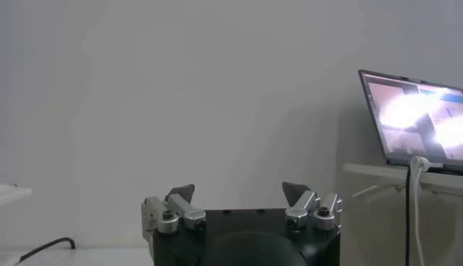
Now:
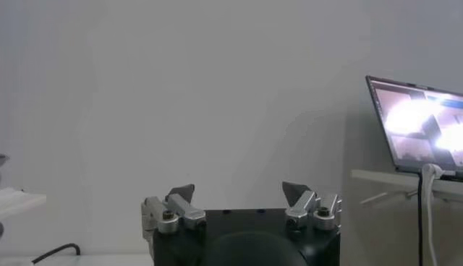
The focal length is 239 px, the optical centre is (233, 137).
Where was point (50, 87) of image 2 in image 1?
[41, 82]
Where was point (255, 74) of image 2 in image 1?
[247, 68]
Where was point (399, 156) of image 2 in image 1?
[390, 149]
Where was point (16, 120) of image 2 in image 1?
[7, 115]
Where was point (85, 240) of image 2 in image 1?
[78, 234]
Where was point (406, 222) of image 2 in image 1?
[398, 215]
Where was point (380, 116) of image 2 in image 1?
[372, 110]
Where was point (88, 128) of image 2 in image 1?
[80, 123]
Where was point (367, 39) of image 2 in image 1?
[361, 32]
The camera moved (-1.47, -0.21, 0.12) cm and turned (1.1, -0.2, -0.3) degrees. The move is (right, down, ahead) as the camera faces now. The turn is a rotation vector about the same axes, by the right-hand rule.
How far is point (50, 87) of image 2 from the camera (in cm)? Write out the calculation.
Same point in image 1: (41, 82)
Lens distortion: small
Corrected for the turn = (41, 82) rotated by (-1.1, 0.2, 0.3) degrees = (43, 86)
Disparity in x = 43 - 50 = -7 px, too small to triangulate
Estimated depth: about 51.6 cm
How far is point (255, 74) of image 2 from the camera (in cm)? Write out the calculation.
Same point in image 1: (247, 68)
Lens distortion: small
Corrected for the turn = (247, 68) rotated by (-1.1, 0.2, 0.3) degrees = (248, 73)
Disparity in x = 248 - 255 = -7 px, too small to triangulate
Estimated depth: about 59.8 cm
